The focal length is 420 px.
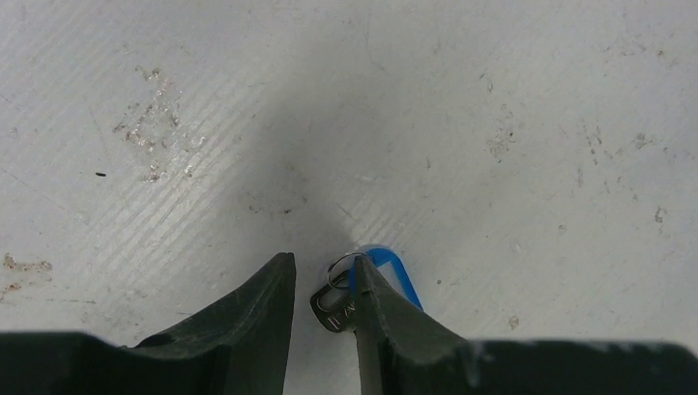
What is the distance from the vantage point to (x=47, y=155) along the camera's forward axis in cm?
13.6

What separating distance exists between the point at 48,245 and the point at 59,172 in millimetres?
26

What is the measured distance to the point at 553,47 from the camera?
163mm

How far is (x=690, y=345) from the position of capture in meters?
0.193

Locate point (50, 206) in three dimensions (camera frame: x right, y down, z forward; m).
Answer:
(-0.101, 0.003, 0.138)

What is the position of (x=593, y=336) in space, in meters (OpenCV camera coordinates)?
(0.108, 0.061, 0.183)

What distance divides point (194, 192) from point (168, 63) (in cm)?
4.4

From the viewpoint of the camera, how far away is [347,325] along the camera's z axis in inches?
6.30

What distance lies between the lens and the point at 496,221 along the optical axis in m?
0.168

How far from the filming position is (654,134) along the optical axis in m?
0.175

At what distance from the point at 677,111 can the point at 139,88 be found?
0.209 m

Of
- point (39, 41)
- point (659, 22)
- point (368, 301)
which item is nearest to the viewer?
point (368, 301)

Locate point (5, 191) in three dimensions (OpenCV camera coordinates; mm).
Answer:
(-115, -2, 135)

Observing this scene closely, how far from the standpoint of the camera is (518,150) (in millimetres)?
165

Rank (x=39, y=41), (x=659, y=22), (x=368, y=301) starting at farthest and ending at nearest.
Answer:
1. (x=659, y=22)
2. (x=39, y=41)
3. (x=368, y=301)

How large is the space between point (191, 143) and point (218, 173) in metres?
0.014

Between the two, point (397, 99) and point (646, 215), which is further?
point (646, 215)

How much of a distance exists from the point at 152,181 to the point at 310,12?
8.0 centimetres

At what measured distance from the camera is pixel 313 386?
6.41 inches

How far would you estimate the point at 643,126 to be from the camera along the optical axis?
0.174 meters

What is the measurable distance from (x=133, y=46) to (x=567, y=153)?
0.165 m

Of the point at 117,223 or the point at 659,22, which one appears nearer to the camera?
the point at 117,223
